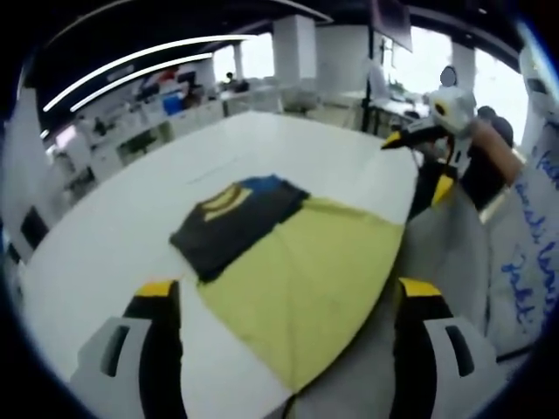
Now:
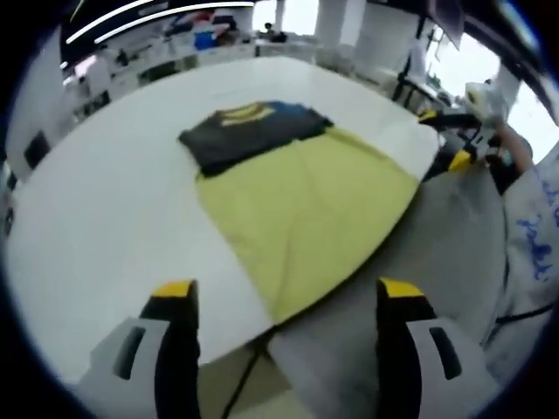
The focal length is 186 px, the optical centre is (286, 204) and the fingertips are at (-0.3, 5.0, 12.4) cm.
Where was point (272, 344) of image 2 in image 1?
[294, 411]
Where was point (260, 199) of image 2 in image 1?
[257, 297]
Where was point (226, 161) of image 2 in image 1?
[219, 266]
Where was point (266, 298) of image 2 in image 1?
[280, 372]
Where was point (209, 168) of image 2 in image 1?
[206, 274]
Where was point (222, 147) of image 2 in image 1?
[211, 248]
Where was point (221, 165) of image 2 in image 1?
[215, 270]
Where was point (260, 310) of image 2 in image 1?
[277, 384]
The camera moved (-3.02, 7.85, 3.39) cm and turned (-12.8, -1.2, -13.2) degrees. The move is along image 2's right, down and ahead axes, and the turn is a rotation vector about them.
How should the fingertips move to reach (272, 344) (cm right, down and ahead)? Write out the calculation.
In image 1: (294, 411)
Lens distortion: too large to triangulate
Depth by eye ≈ 15.4 cm
Right of the camera ≈ -1.5 cm
Down from the camera ≈ 14.7 cm
From the fingertips = (right, down, depth) − fingertips = (-1.5, 14.7, 15.4) − (-0.3, 5.0, 12.4) = (-1.2, 9.7, 3.0) cm
Would the fingertips close on that exact spot? no
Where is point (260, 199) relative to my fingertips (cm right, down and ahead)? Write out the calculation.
In image 1: (257, 297)
Lens distortion: too large to triangulate
Depth by eye ≈ 26.1 cm
Right of the camera = (x − centre x) × depth ÷ focal length = (260 − 286) × 26.1 ÷ 186 = -3.6 cm
Down from the camera = (y − centre y) × depth ÷ focal length = (199 − 204) × 26.1 ÷ 186 = -0.7 cm
From the fingertips = (right, down, depth) − fingertips = (-3.6, -0.7, 26.1) − (-0.3, 5.0, 12.4) = (-3.3, -5.7, 13.7) cm
Would the fingertips close on that exact spot? no
